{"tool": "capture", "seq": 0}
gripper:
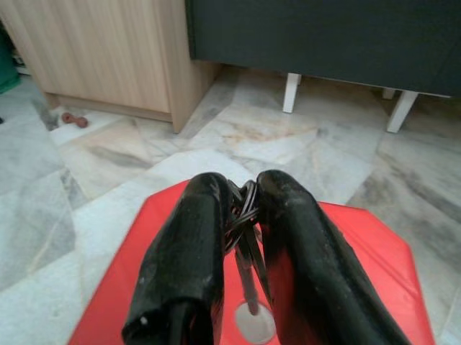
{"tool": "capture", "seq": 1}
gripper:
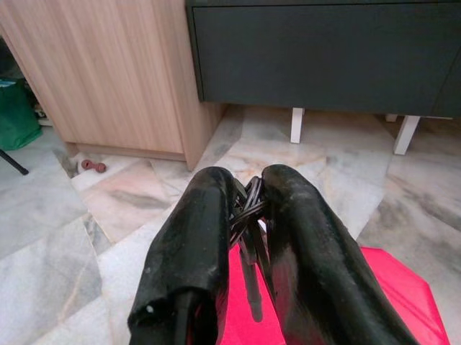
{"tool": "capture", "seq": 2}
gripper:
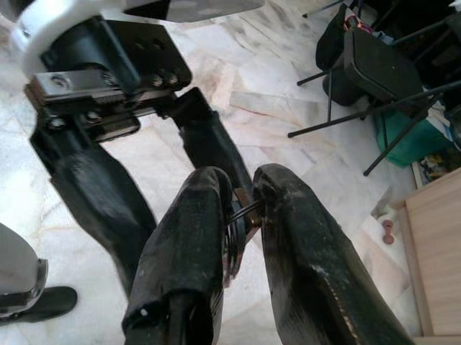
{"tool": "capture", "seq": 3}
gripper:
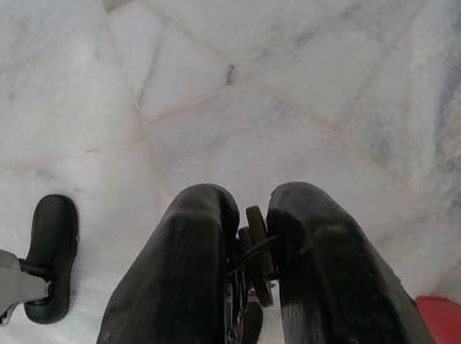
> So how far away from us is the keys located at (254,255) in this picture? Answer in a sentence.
The distance from the camera to the keys located at (254,255) is 83 millimeters.
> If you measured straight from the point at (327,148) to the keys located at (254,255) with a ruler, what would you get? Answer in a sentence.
From the point at (327,148) to the keys located at (254,255) it is 607 millimeters.
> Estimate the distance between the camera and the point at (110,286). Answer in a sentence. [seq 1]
The camera sees the point at (110,286) at a depth of 779 millimeters.
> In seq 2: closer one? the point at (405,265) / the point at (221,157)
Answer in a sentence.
Of the two, the point at (405,265) and the point at (221,157), the one nearest the camera is the point at (221,157).
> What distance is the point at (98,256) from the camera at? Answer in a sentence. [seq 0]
The picture puts the point at (98,256) at a depth of 731 millimeters.
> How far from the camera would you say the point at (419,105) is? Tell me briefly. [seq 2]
The scene depth at the point at (419,105) is 1083 millimeters.
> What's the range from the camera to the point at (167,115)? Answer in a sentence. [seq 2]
The point at (167,115) has a depth from the camera of 165 millimeters.
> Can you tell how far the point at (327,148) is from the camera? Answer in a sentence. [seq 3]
The distance between the lens and the point at (327,148) is 670 millimeters.
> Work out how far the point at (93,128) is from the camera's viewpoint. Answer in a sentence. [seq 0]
Looking through the camera, the point at (93,128) is about 1075 millimeters away.
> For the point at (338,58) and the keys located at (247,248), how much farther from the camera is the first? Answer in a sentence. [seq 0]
Behind the keys located at (247,248), at a greater camera distance, sits the point at (338,58), by 793 millimeters.
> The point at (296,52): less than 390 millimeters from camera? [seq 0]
no
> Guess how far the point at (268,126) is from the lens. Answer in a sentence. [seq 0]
The distance from the camera to the point at (268,126) comes out to 1090 millimeters.
